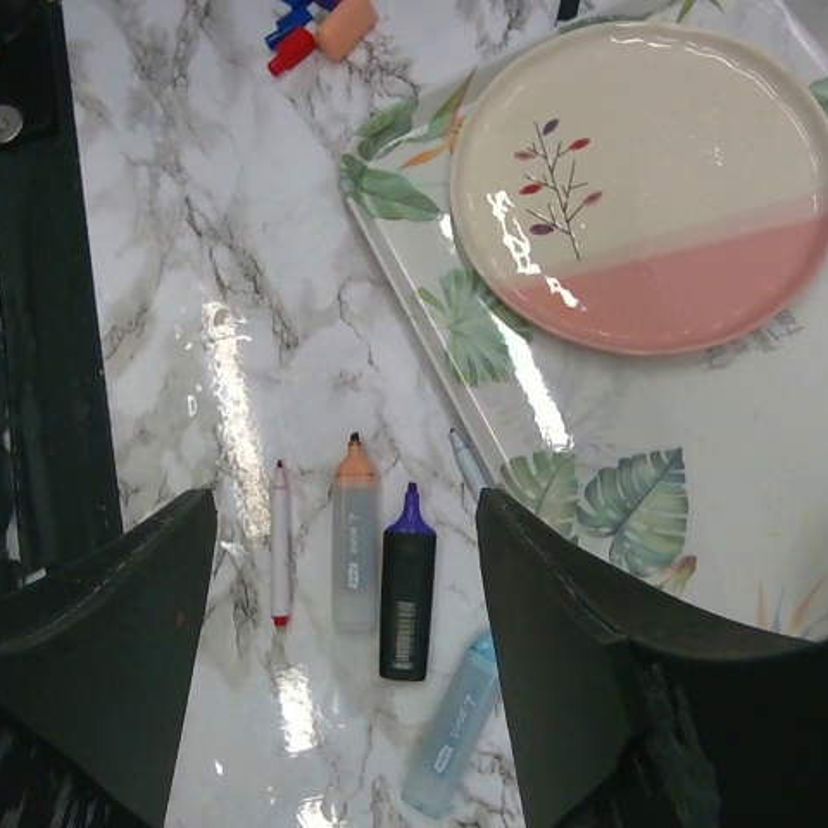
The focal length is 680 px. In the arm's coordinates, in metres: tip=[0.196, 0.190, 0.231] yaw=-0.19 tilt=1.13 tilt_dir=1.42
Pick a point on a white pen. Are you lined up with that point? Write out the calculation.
White pen: at (282, 492)
Spot straight below the gripper: (395, 557)
Offset right in the image ≈ -0.061 m
Offset up in the image ≈ 0.036 m
Image right, in the arm's axes = (cos(yaw), sin(yaw)) = (cos(-0.19), sin(-0.19)) = (0.982, -0.189)
Image up, in the arm's axes = (-sin(yaw), cos(yaw)) = (0.189, 0.982)
Move = offset right × image right + offset up × image up = -0.061 × (0.982, -0.189) + 0.036 × (0.189, 0.982) = (-0.053, 0.047) m
Target = tip + move = (0.196, 0.190) + (-0.053, 0.047) = (0.143, 0.237) m
Distance to move = √((-0.053)² + 0.047²) = 0.071 m
Lined up (within 0.02 m)? 0.071 ≥ 0.02, so no
